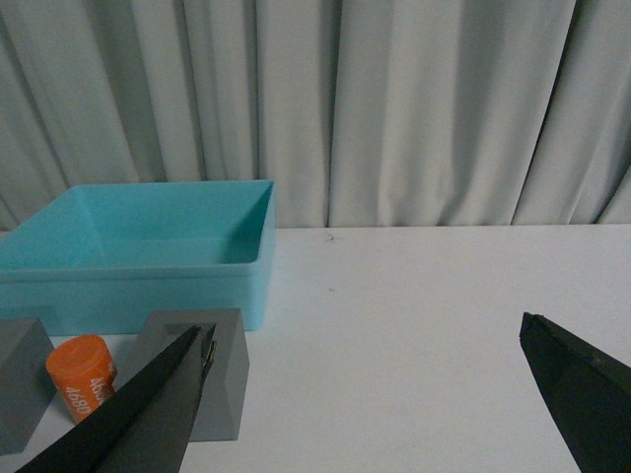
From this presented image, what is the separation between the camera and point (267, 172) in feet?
2.048

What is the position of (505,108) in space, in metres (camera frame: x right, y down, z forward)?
(0.283, -0.198, 0.582)

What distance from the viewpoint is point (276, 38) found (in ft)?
1.692

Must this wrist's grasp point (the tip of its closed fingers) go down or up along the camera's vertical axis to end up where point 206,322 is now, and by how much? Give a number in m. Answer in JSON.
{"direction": "down", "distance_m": 0.055}

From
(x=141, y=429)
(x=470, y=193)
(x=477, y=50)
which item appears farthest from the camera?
(x=470, y=193)

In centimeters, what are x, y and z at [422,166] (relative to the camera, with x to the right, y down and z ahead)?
(17.4, -12.3, 64.0)

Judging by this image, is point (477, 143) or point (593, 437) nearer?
point (593, 437)

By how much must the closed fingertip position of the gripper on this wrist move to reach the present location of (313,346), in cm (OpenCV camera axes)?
(-1.1, 10.1, 35.9)

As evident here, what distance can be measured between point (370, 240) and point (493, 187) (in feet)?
0.752

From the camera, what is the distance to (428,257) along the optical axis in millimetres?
617

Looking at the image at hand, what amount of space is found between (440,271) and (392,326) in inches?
5.80

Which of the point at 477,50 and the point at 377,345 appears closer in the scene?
the point at 377,345

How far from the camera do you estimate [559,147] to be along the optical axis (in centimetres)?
61.1

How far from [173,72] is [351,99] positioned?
9.94 inches

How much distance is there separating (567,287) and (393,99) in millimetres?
364

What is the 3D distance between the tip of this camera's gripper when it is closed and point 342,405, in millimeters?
323

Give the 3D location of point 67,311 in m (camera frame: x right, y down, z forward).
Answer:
(-0.287, 0.082, 0.449)

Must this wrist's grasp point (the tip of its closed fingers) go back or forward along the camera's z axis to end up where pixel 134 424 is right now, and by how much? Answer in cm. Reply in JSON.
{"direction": "back", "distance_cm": 3.2}

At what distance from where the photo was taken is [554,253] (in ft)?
2.032

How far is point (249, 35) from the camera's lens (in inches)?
20.69

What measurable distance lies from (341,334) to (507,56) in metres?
0.442

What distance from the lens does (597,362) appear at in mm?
78

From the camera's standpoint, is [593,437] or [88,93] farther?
[88,93]

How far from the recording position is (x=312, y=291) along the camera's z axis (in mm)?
549

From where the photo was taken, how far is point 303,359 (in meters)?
0.443

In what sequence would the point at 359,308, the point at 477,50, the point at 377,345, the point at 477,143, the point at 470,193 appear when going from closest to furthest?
the point at 377,345 < the point at 359,308 < the point at 477,50 < the point at 477,143 < the point at 470,193

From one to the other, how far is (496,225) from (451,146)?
0.177m
